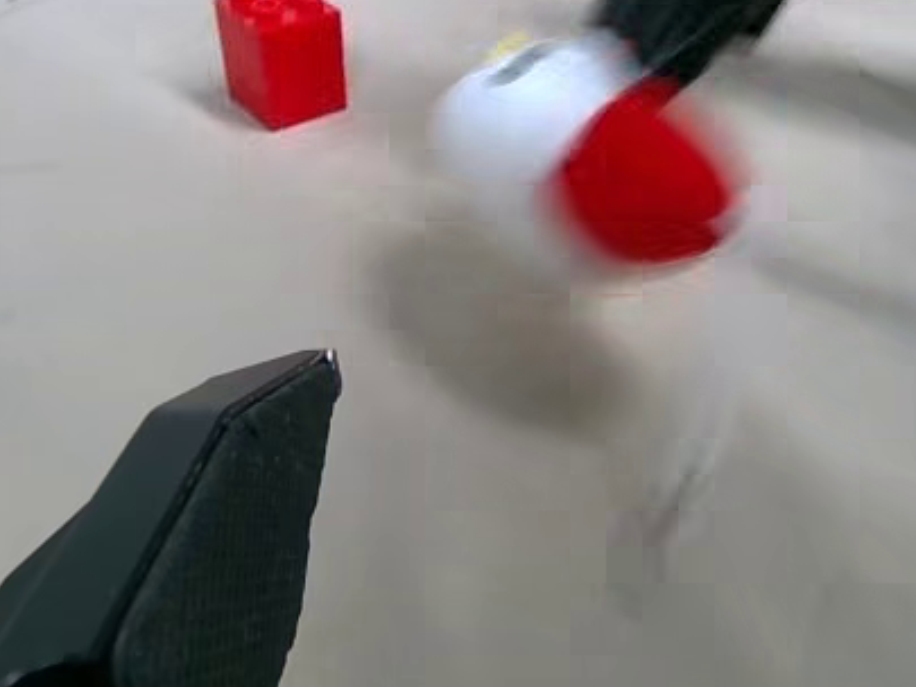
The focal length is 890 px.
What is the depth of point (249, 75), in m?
0.30
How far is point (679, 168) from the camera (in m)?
0.19
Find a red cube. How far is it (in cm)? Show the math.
Pixel: (281, 35)
Edges: (225, 60), (341, 42)
Size in pixels = √((341 - 225)² + (60 - 42)²) = 117 px
Physical size ≈ 4.2 cm
Distance from the camera = focal length × physical size / size in pixels = 890 × 4.2 / 117 = 31.9 cm
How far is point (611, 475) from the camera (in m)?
0.21
